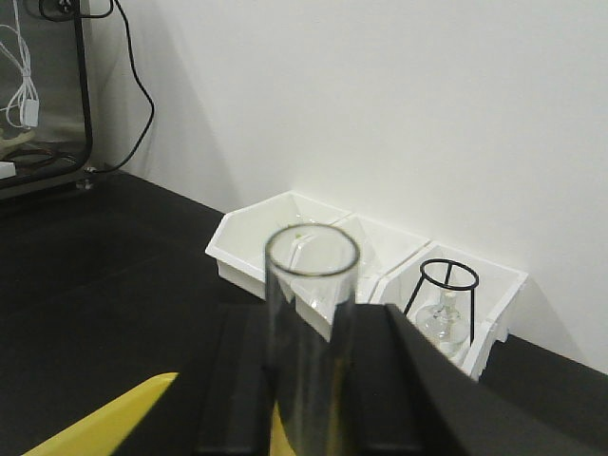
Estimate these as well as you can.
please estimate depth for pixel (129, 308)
74.6 centimeters

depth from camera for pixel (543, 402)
62.6 centimeters

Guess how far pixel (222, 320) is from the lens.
10.8 centimeters

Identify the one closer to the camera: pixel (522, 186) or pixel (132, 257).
pixel (522, 186)

